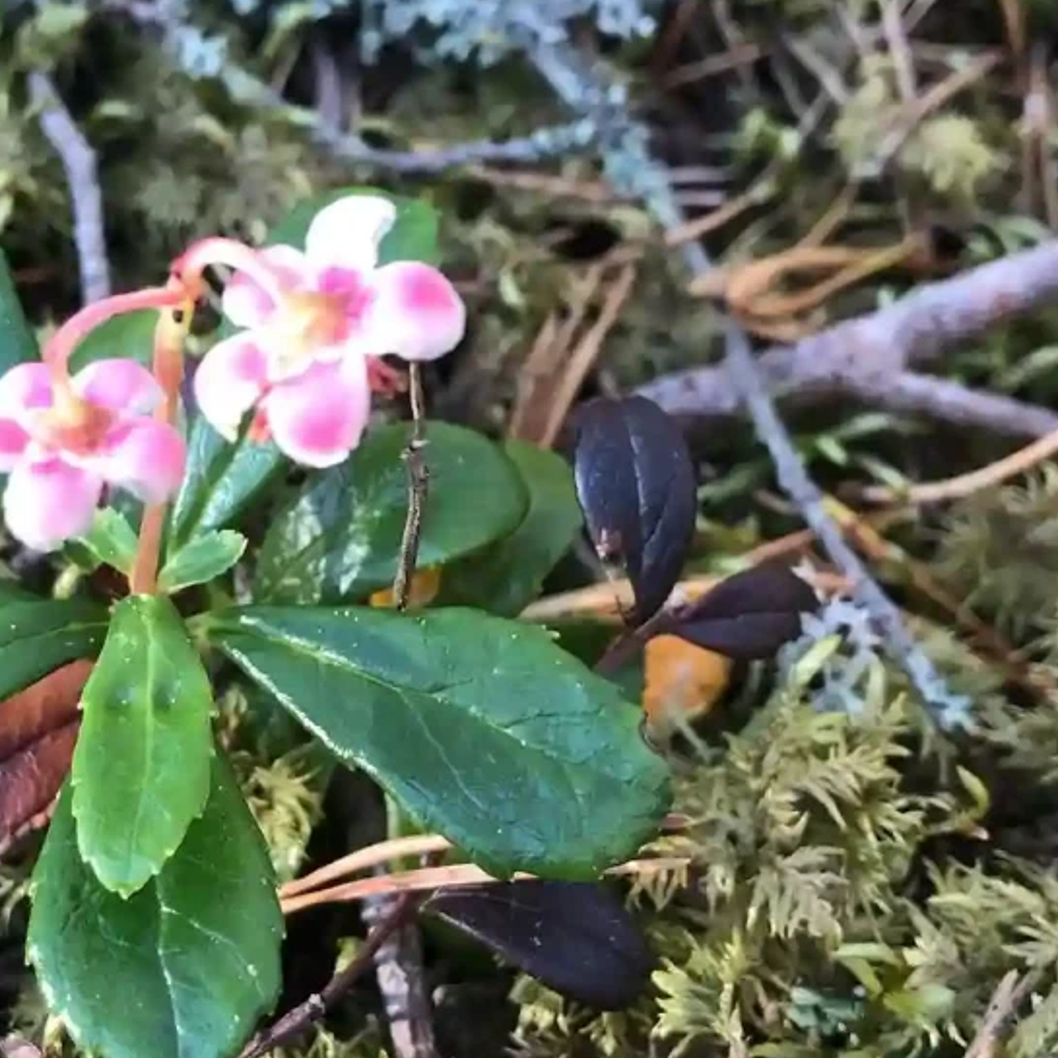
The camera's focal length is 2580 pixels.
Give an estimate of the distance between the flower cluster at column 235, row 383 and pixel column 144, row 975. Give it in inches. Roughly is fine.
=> 2in
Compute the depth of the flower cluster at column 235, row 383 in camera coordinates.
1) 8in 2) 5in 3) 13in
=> 1)
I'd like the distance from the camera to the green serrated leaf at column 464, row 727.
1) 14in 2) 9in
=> 2)
